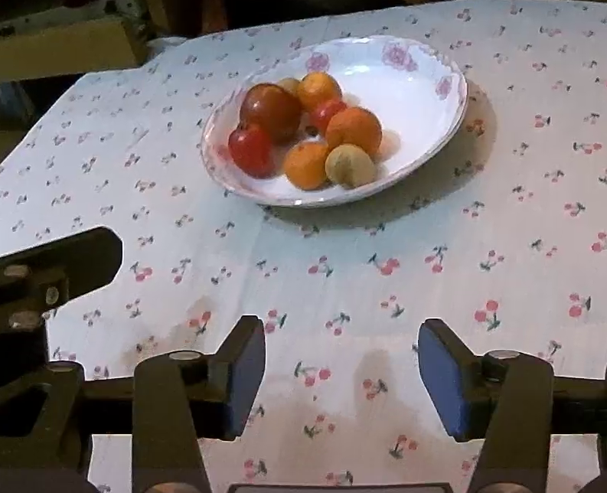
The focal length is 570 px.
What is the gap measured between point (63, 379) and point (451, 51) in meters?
0.425

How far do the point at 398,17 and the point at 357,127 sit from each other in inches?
8.18

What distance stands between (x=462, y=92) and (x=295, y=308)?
17.1 cm

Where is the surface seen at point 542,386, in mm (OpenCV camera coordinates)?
(39, 24, 87)

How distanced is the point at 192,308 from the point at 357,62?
9.04 inches

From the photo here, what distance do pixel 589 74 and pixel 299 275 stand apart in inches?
10.39

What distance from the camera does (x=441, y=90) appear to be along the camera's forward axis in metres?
0.371

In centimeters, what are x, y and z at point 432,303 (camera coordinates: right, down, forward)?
(6.6, 3.0, 28.7)

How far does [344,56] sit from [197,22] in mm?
261

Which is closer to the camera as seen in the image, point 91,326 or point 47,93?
point 91,326

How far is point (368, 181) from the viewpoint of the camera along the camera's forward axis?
334mm

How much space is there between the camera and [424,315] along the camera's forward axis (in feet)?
0.925

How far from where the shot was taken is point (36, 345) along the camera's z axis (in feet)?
0.381

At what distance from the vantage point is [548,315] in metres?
0.259

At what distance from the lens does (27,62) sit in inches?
24.30

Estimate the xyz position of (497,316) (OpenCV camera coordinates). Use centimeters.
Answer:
(9.5, 3.6, 26.9)

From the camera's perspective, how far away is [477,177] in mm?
337

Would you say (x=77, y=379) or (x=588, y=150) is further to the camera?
(x=588, y=150)

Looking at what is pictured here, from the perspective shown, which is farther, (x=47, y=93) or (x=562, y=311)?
(x=47, y=93)

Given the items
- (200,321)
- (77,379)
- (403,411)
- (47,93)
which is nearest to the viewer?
(77,379)

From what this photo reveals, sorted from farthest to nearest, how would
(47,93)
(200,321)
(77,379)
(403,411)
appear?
(47,93) > (200,321) > (403,411) > (77,379)

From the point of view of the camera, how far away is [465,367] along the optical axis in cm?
10.3

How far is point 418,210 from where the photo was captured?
33.2 cm
